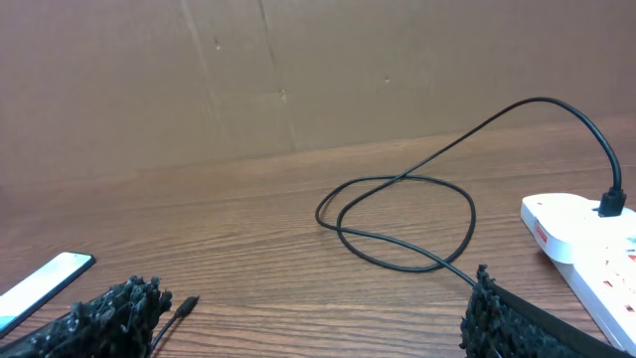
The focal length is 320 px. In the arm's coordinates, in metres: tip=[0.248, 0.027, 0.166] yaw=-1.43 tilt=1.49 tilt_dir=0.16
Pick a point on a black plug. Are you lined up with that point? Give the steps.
Black plug: pixel (612, 202)
Going straight down, the gripper lands: below the picture
Error right in the picture ≈ 0.230 m
Error up in the picture ≈ 0.160 m
Picture right, in the arm's axes = (cos(yaw), sin(yaw)) = (cos(-1.43), sin(-1.43)) = (0.140, -0.990)
Picture up, in the arm's axes = (-sin(yaw), cos(yaw)) = (0.990, 0.140)
Move = error right × picture right + error up × picture up = 0.230 × (0.140, -0.990) + 0.160 × (0.990, 0.140) = (0.191, -0.205) m
New position = tip + move = (0.248, 0.027) + (0.191, -0.205) = (0.439, -0.178) m
Distance to move = √(0.191² + (-0.205)²) = 0.280 m
Lined up (within 0.02 m)? 0.280 ≥ 0.02, so no
